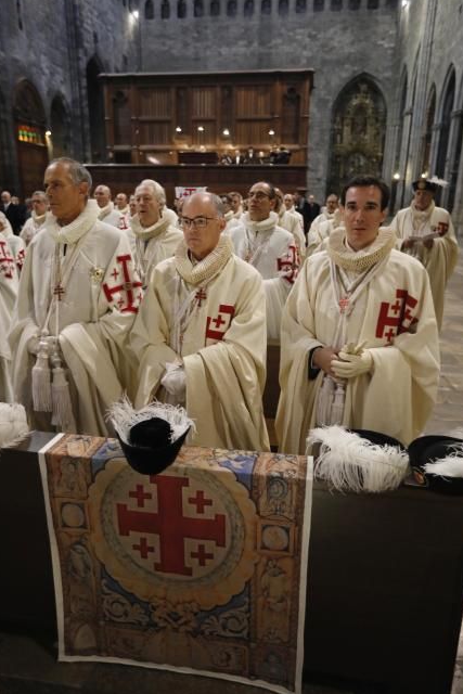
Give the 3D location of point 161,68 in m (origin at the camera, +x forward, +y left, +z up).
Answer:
(28.87, 4.06, 16.02)

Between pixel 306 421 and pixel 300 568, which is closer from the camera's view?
pixel 300 568

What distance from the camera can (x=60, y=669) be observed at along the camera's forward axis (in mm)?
2068

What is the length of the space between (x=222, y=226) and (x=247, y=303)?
0.45 meters

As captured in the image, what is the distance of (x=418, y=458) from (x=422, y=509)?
20cm

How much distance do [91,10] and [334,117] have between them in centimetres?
1348

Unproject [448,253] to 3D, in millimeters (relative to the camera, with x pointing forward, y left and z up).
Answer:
(6395, -2760, 1193)

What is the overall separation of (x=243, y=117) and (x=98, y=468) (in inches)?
755

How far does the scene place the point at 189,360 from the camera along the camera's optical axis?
8.67ft

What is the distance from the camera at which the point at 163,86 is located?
1871 centimetres

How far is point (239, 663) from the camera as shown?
199 cm

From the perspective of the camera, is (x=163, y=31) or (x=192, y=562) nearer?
(x=192, y=562)

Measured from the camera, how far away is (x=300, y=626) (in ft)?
6.19

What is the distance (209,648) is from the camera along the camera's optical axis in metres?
2.01

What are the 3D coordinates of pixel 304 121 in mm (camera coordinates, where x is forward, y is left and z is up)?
(17740, -2565, 7949)

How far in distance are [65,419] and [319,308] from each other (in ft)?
5.30

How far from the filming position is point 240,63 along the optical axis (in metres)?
28.2

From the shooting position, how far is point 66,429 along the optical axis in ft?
9.69

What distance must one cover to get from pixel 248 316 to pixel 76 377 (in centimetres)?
110

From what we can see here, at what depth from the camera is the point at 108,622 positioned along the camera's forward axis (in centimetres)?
206

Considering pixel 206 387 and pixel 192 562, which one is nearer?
pixel 192 562

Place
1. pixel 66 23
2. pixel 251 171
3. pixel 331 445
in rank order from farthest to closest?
pixel 66 23
pixel 251 171
pixel 331 445

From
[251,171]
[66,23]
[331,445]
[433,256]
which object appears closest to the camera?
[331,445]
